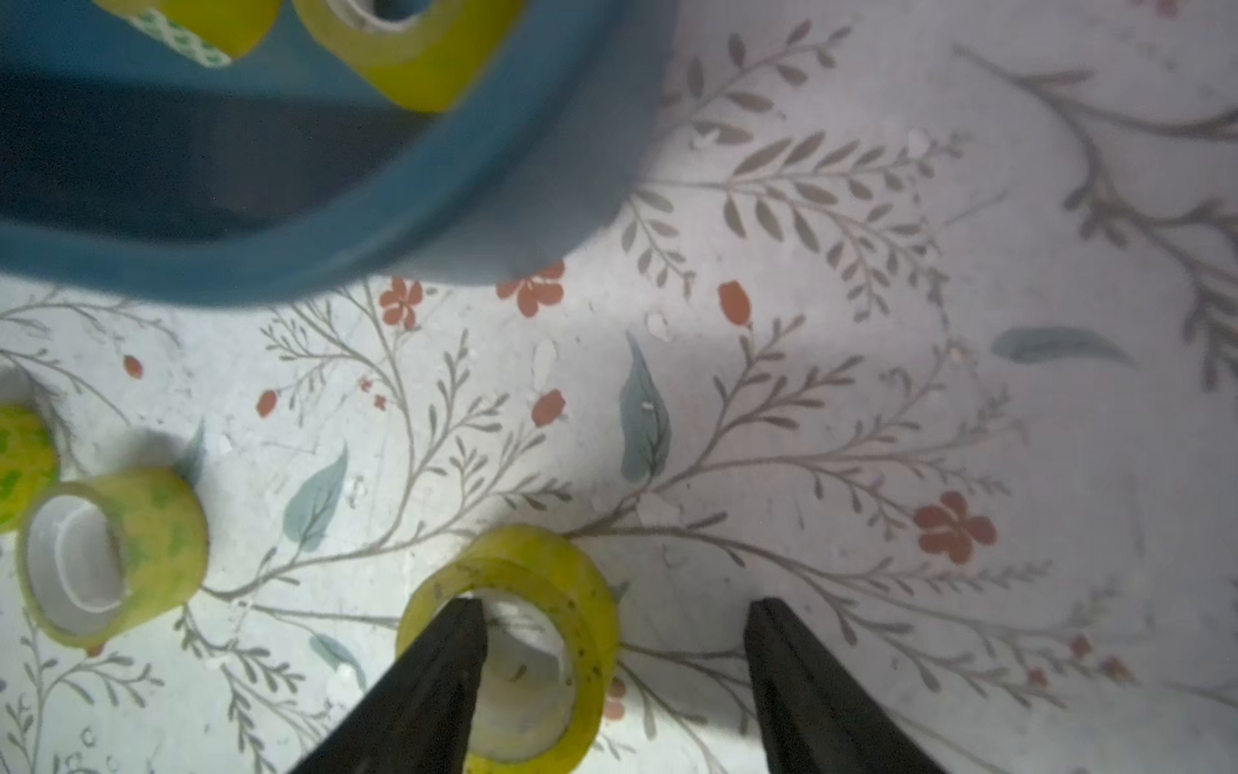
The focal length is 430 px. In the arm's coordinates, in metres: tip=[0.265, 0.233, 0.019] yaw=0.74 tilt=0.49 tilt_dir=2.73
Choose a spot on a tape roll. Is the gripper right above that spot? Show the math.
Tape roll: at (536, 556)
Going straight down, the gripper lands at: (616, 624)
Offset right in the image ≈ -0.018 m
Offset up in the image ≈ 0.015 m
Image right, in the arm's axes = (cos(yaw), sin(yaw)) = (cos(0.74), sin(0.74)) = (0.738, 0.674)
Image up, in the arm's axes = (-sin(yaw), cos(yaw)) = (-0.674, 0.738)
Move = offset right × image right + offset up × image up = -0.018 × (0.738, 0.674) + 0.015 × (-0.674, 0.738) = (-0.023, -0.001) m
Target = tip + move = (0.265, 0.233) + (-0.023, -0.001) = (0.242, 0.232) m
Length of the move = √((-0.023)² + (-0.001)²) = 0.023 m
Lined up (within 0.02 m)? 0.023 ≥ 0.02, so no
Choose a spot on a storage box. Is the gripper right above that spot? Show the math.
Storage box: at (402, 220)
Going straight down, the gripper lands at: (616, 624)
Offset right in the image ≈ -0.007 m
Offset up in the image ≈ 0.066 m
Image right, in the arm's axes = (cos(yaw), sin(yaw)) = (cos(0.74), sin(0.74)) = (0.738, 0.674)
Image up, in the arm's axes = (-sin(yaw), cos(yaw)) = (-0.674, 0.738)
Move = offset right × image right + offset up × image up = -0.007 × (0.738, 0.674) + 0.066 × (-0.674, 0.738) = (-0.050, 0.044) m
Target = tip + move = (0.265, 0.233) + (-0.050, 0.044) = (0.215, 0.277) m
Length of the move = √((-0.050)² + 0.044²) = 0.067 m
Lined up (within 0.02 m)? 0.067 ≥ 0.02, so no
